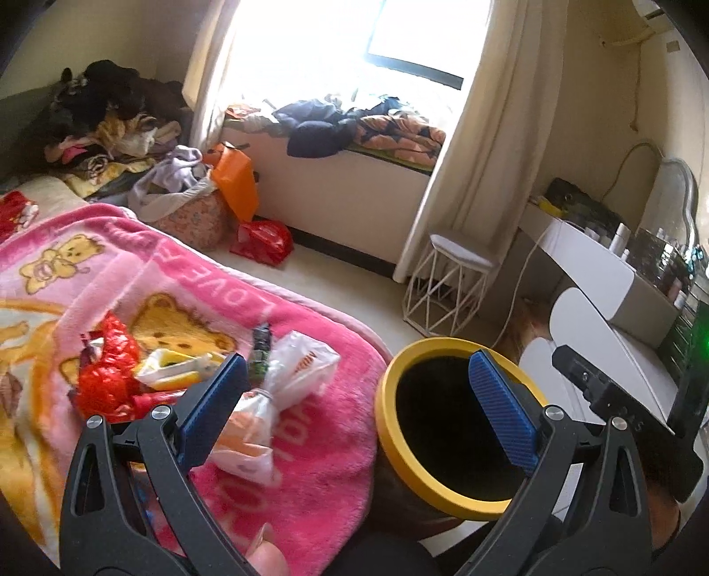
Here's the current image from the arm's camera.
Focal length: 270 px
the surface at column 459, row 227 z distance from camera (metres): 1.31
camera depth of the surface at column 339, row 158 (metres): 1.39
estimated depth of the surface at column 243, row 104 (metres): 1.51
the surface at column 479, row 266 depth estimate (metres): 1.02
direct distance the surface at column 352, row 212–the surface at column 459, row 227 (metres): 0.60
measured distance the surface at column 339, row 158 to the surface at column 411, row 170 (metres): 0.40
